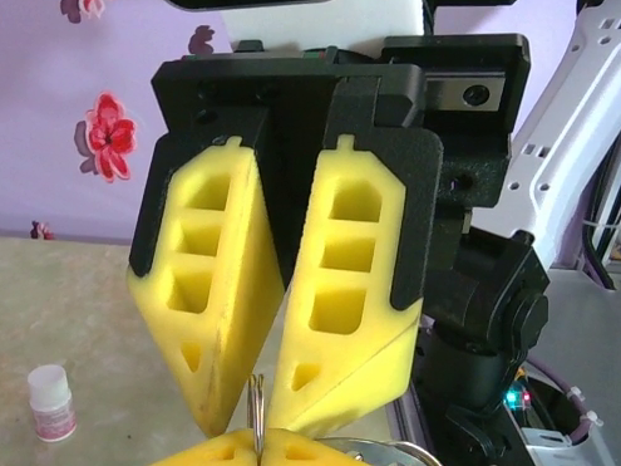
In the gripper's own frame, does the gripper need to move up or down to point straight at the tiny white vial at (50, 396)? Down
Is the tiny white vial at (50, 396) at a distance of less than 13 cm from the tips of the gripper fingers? No
